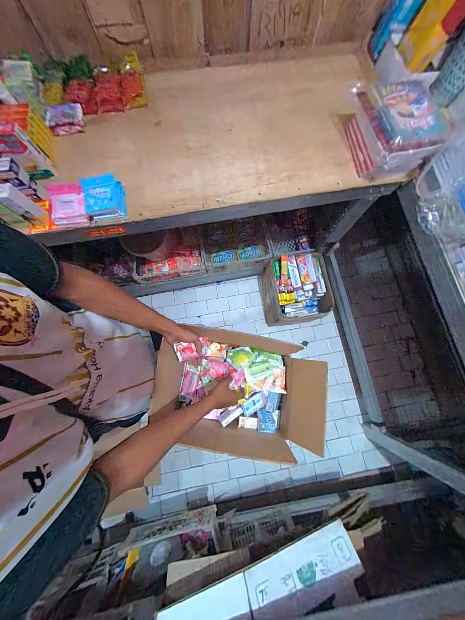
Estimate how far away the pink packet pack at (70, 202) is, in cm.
62.6
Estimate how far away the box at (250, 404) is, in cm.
73.9
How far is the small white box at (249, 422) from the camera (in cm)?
72.0
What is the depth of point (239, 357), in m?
0.732
